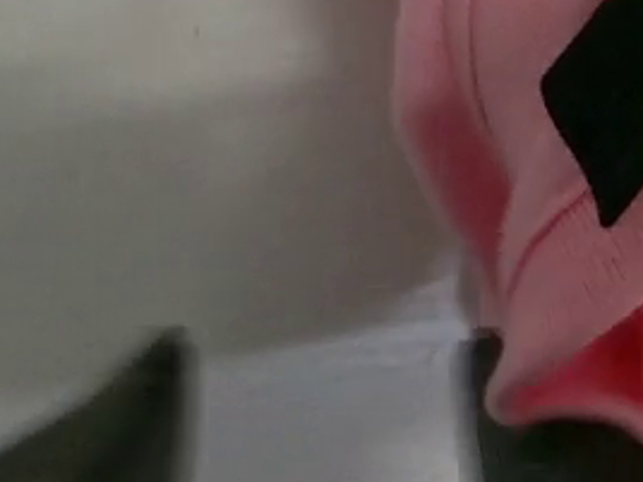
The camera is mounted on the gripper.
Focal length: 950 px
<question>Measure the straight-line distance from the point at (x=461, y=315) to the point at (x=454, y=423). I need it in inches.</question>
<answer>About 2.5 in, straight-line.</answer>
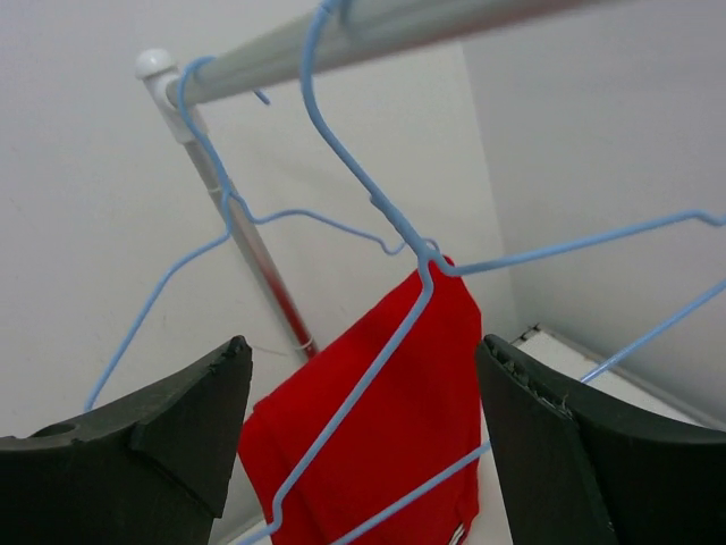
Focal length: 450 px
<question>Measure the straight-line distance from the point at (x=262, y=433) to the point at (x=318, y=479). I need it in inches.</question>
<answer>About 2.2 in, straight-line.</answer>
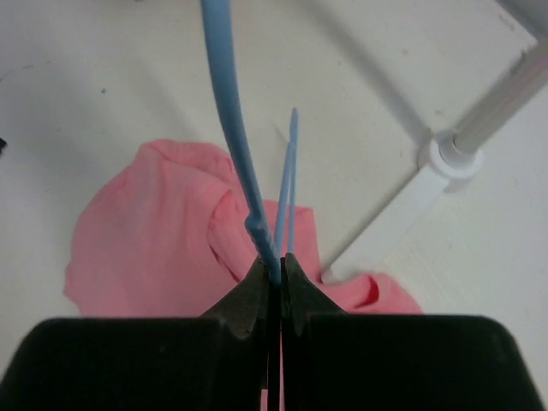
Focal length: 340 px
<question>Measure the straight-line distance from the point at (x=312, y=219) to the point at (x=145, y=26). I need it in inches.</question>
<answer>About 12.0 in, straight-line.</answer>
